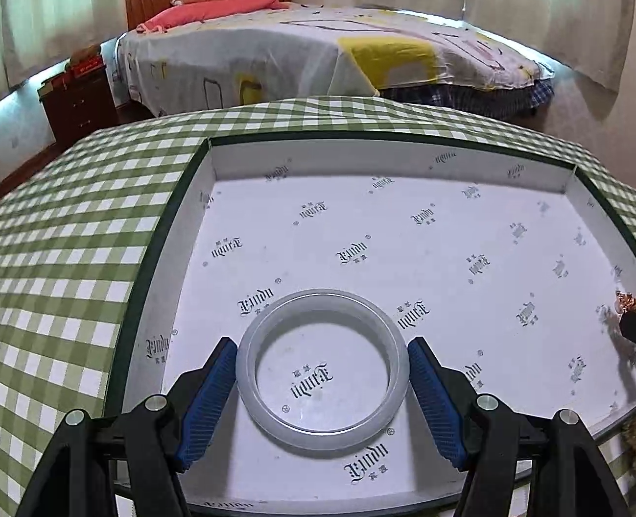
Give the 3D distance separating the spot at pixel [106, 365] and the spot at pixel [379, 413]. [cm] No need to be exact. about 14cm
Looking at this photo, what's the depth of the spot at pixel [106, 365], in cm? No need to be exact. about 12cm
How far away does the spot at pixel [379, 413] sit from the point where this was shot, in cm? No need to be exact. about 10cm
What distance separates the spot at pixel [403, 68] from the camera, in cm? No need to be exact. about 40cm
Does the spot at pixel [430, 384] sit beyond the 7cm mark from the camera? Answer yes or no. yes
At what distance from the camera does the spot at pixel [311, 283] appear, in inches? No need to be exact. about 6in
